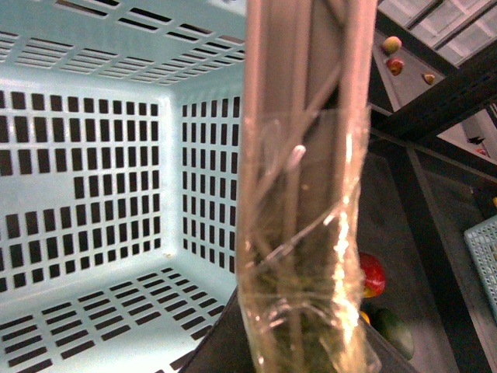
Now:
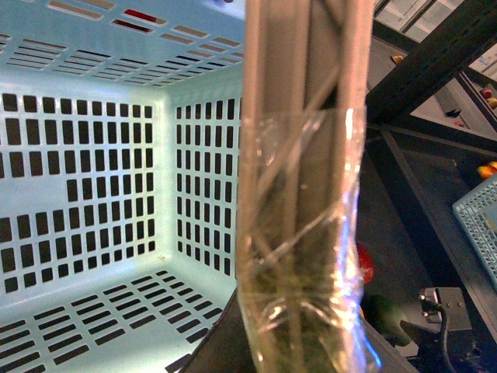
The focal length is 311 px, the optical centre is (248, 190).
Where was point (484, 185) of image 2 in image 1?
out of view
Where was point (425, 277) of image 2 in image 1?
[430, 298]
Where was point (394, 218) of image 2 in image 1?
[408, 237]
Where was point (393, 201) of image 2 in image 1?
[408, 220]
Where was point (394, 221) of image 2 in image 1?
[407, 239]
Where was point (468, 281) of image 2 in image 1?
[473, 308]
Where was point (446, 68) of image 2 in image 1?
[483, 96]
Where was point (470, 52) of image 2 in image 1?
out of view
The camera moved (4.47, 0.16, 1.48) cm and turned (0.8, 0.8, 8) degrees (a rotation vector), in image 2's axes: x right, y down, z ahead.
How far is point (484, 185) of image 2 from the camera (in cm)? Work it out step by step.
Same point in image 1: out of view, so can't triangulate
Depth by eye ~ 94.7 cm
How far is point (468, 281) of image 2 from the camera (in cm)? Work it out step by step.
Same point in image 1: (473, 308)
Lens distortion: small
Corrected for the turn = (473, 308) rotated by (-0.8, -0.8, -8) degrees = (482, 280)
Shift in x = 482 - 468 = 14 px
Pixels from centre = 482 - 248 = 234 px
Depth = (focal length * move right - pixels from centre * move ahead) / shift = (311 * 4.47 - 234 * 1.48) / 14 = (1390.17 - 346.32) / 14 = 1043.85 / 14 = 74.6 cm
